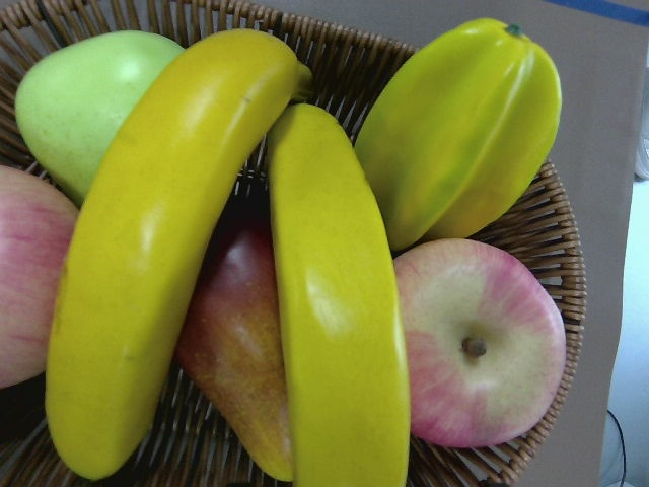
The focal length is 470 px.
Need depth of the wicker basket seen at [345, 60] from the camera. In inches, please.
Its depth is about 8.6 inches.

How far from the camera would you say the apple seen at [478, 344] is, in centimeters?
Roughly 16.7 centimeters.

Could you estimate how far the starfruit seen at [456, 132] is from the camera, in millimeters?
The depth is 163 millimeters.

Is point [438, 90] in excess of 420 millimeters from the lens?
No.

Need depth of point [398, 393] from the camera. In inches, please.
It's roughly 5.1 inches from the lens.

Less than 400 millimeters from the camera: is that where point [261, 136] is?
Yes.

